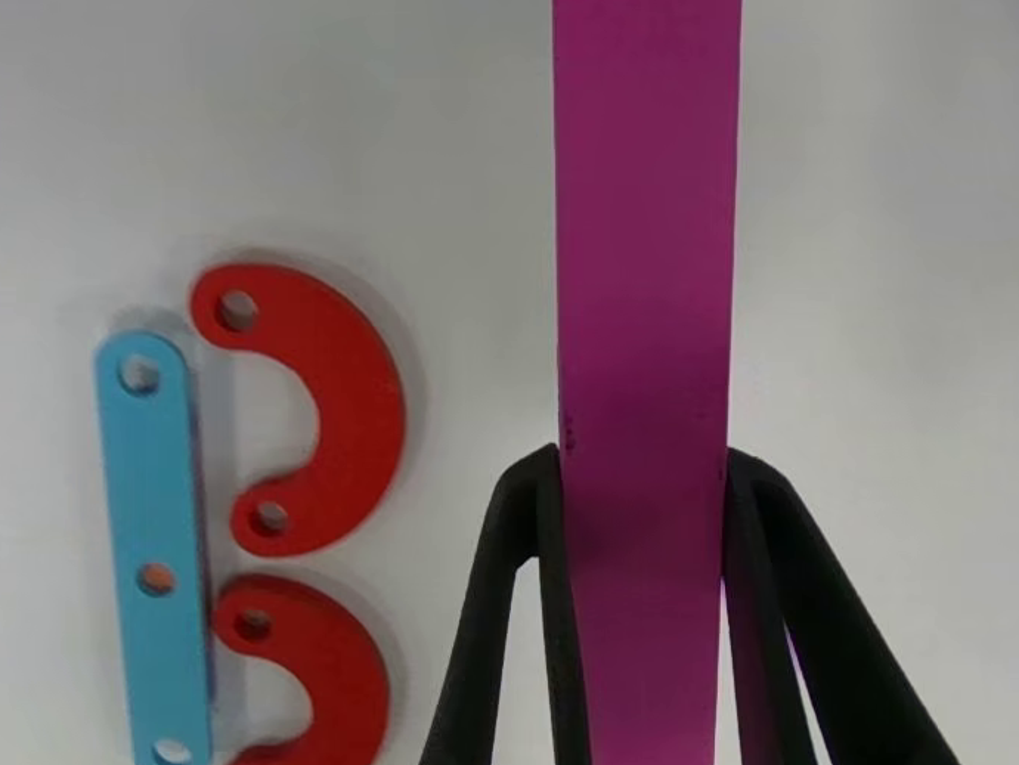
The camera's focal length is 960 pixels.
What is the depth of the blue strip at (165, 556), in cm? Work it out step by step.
Physical size ~ 2.1 cm
Edge pixels: (113, 561), (202, 553)
Size in pixels = sqrt((202 - 113)**2 + (561 - 553)**2) = 89 px
Distance from the camera = focal length * physical size / size in pixels = 960 * 2.1 / 89 = 22.7 cm
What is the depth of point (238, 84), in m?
0.21
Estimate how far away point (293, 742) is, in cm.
26.0
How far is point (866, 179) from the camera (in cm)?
22.1
